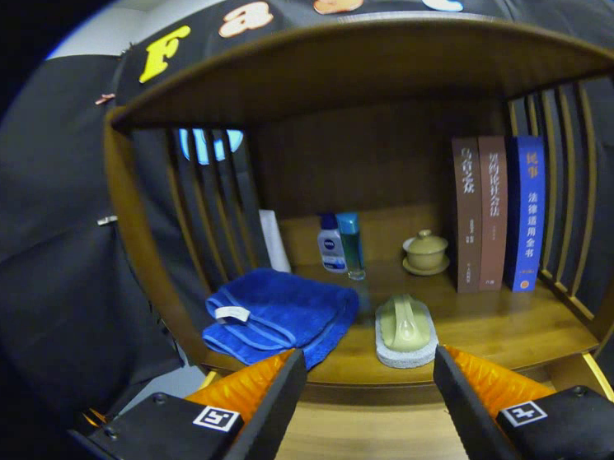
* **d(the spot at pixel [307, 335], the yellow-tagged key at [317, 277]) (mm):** not in the image
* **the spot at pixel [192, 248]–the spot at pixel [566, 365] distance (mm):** 553
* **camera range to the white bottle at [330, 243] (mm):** 520
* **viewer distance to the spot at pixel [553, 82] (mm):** 186
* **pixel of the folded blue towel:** [278, 316]
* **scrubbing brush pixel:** [404, 332]
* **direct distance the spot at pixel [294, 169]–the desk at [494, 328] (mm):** 487
